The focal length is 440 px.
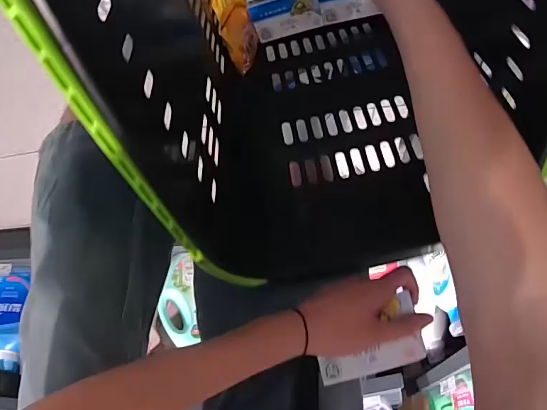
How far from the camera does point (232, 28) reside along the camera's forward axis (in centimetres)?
54.1

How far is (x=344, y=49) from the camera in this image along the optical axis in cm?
59.0

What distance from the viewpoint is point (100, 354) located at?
0.336 metres

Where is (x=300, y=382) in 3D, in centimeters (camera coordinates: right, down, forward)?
(3.0, 17.6, 40.9)

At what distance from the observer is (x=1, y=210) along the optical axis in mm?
973

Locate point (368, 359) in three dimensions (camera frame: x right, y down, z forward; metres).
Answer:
(0.088, 0.138, 0.370)

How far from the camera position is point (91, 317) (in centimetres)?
33.3

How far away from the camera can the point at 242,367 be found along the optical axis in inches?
12.87

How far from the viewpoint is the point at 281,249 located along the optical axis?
49.3 centimetres

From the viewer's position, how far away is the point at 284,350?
0.335 meters

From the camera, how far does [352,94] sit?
21.07 inches
